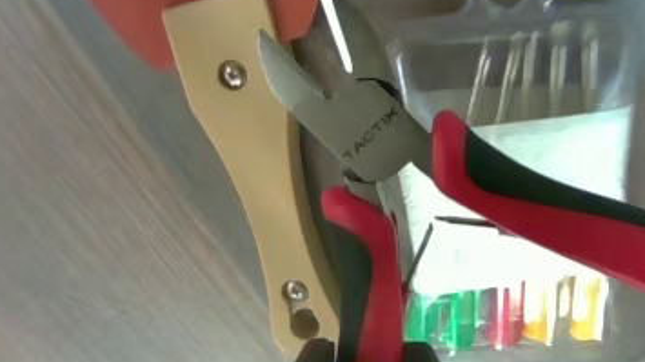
Along the viewing direction, how far away is the spot at pixel (95, 217) (centimeters)? I'd say 23.4 centimetres.
Where along the depth axis is the spot at pixel (29, 139), counting from the camera (centimeters)? Its depth is about 22.9 centimetres.
How far off is the spot at pixel (169, 270) from the spot at pixel (415, 79) (centimeters)? Straight line: 12.5 centimetres.
Less than 17 centimetres from the camera: is that where the spot at pixel (188, 330) is? nope
Which of these two is further from the camera: the spot at pixel (615, 186), the spot at pixel (331, 297)? The more distant is the spot at pixel (331, 297).
If you measured from the camera, would the spot at pixel (169, 270) or the spot at pixel (415, 79) be closer? The spot at pixel (415, 79) is closest.
Now find how far the spot at pixel (615, 186) is from the spot at pixel (29, 139). In centimeters, please. It comes to 20.4 centimetres.
